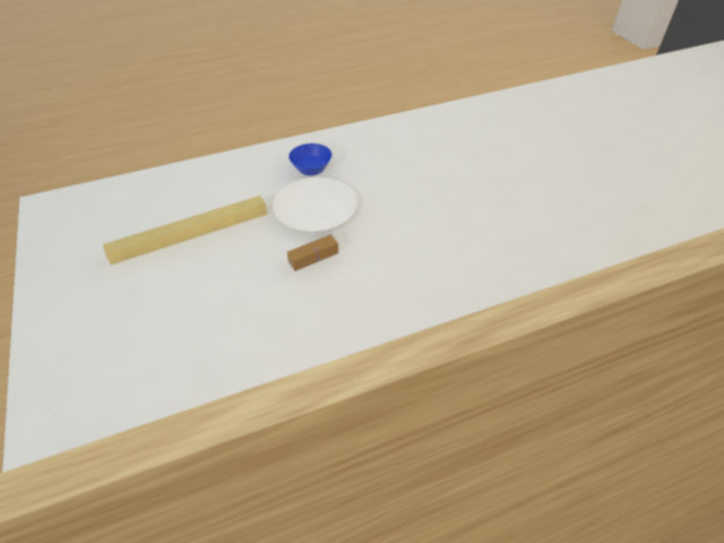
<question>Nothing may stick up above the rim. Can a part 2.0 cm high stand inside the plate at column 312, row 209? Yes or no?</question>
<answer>no</answer>
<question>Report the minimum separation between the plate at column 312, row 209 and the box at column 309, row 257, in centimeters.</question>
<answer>2.4 cm</answer>
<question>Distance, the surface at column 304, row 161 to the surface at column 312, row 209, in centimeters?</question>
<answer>13.9 cm</answer>
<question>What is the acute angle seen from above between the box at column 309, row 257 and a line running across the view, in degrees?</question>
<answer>30 deg</answer>
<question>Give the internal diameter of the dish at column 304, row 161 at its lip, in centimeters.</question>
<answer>7.9 cm</answer>
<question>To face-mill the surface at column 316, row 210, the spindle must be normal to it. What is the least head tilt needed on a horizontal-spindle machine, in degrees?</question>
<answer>90 deg</answer>
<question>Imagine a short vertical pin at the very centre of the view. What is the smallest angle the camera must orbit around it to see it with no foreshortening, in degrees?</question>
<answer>47 deg</answer>
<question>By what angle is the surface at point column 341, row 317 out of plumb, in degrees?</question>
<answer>90 deg</answer>
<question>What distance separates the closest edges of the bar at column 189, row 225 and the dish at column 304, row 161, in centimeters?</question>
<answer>9.5 cm</answer>
